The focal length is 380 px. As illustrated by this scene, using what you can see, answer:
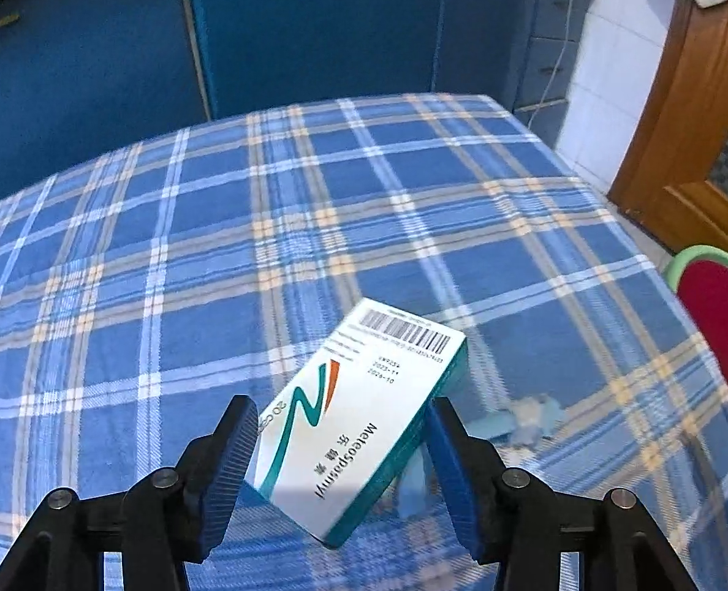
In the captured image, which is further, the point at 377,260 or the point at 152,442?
the point at 377,260

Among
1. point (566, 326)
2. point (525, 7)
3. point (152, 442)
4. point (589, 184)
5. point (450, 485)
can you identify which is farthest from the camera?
point (589, 184)

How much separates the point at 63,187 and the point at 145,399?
9.98 inches

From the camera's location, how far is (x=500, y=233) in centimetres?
21.4

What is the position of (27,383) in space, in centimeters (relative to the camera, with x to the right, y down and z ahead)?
(-18.7, 4.8, 14.3)

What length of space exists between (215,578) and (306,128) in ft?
1.009

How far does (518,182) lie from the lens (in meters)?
0.248

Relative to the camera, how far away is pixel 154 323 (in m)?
0.171

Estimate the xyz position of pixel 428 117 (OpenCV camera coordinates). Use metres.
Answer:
(0.058, -0.157, 0.305)

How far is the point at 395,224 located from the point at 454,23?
26.32 inches

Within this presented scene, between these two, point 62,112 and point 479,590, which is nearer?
point 479,590

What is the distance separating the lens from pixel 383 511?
4.83 inches

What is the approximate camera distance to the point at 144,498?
6.2cm

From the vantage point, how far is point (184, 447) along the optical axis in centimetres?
13.5

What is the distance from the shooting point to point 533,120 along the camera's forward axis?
1.049m

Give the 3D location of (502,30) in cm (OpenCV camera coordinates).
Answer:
(33.7, -63.0, 69.3)

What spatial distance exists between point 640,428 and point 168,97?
58.2 centimetres

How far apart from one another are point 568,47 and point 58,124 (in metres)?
1.338

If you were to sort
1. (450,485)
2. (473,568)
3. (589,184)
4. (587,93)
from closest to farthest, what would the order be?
(450,485) < (473,568) < (587,93) < (589,184)

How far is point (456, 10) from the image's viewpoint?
584 millimetres

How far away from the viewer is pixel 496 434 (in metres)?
0.126

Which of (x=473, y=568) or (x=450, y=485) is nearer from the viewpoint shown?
(x=450, y=485)

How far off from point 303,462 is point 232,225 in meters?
0.156
